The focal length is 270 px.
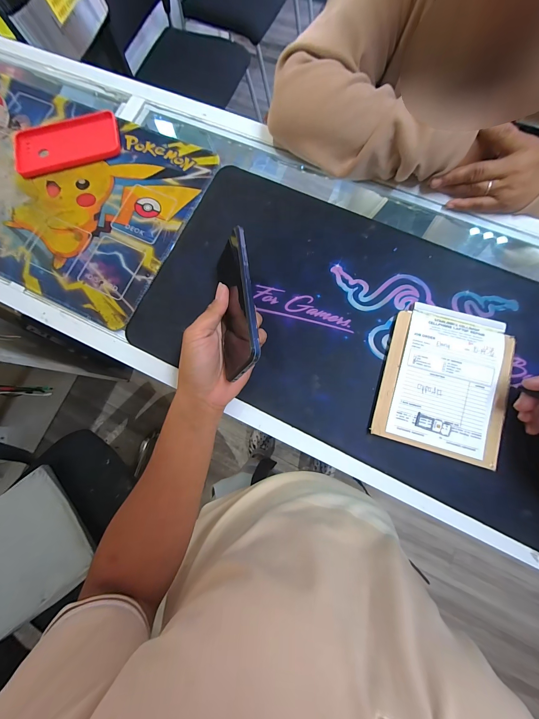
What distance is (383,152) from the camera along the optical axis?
0.334 metres

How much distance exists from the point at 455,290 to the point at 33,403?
169.0cm

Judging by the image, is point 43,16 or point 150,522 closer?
point 150,522

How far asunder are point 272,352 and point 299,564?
218mm

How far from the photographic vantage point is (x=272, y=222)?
1.277 ft

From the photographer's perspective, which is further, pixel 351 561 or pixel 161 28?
pixel 161 28

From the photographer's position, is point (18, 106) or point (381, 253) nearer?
point (381, 253)

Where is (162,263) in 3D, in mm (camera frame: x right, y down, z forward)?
(-147, -133, 379)

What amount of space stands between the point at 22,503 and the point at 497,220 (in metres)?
1.251

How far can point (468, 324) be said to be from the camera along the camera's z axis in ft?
1.089

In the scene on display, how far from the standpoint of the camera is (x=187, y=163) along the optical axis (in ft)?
1.325

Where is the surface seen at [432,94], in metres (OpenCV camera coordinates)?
(0.213, -0.345, 0.357)

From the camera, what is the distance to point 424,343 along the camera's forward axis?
328mm

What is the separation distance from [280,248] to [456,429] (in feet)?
1.024

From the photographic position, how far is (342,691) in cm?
15.4

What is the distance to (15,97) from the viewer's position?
17.35 inches

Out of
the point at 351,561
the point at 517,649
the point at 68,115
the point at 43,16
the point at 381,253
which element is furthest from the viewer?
the point at 517,649

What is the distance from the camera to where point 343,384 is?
34.1cm

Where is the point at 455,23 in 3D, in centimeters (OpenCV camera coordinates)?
(21.5, -38.8, 31.6)

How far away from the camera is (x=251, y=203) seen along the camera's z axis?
1.271 ft

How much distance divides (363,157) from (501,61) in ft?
0.539

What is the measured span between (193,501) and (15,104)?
669 mm

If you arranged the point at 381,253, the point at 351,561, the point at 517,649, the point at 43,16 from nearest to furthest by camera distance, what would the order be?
the point at 351,561, the point at 381,253, the point at 43,16, the point at 517,649
